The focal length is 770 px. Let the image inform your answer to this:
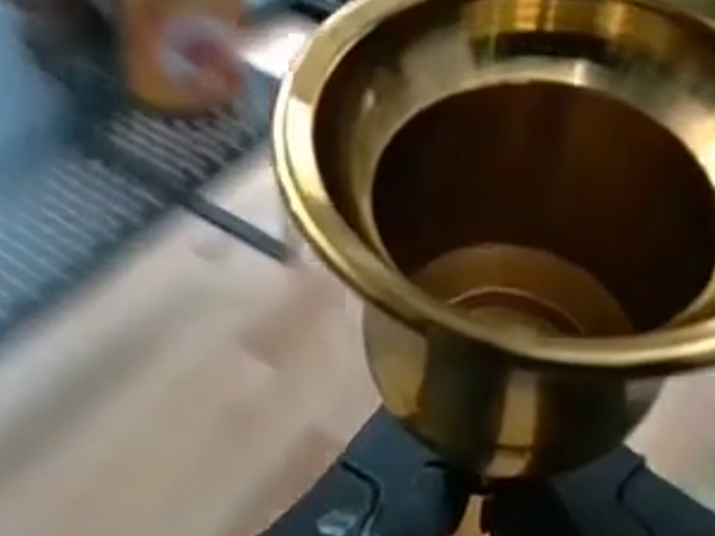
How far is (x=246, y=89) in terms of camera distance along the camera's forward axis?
490 millimetres

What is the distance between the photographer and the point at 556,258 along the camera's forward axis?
98 mm

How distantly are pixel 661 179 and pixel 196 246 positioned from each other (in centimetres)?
52.6

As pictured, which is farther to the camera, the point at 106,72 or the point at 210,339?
the point at 210,339

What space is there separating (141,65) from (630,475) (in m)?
0.424

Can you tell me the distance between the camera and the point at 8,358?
491 millimetres

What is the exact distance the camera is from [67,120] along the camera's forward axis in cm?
44.7

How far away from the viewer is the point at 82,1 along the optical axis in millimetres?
465

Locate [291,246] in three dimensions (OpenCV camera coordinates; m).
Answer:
(-0.050, -0.017, 0.606)

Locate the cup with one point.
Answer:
(492, 441)

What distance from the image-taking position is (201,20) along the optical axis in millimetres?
420

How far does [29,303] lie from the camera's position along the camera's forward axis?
0.356 metres

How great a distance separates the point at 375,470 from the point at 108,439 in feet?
1.394

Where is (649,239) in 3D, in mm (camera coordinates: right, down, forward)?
(34, -3, 89)

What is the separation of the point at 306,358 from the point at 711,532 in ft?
1.558

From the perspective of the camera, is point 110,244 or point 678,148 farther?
point 110,244

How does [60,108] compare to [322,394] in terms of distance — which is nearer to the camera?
[60,108]

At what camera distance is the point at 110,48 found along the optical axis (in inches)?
19.44
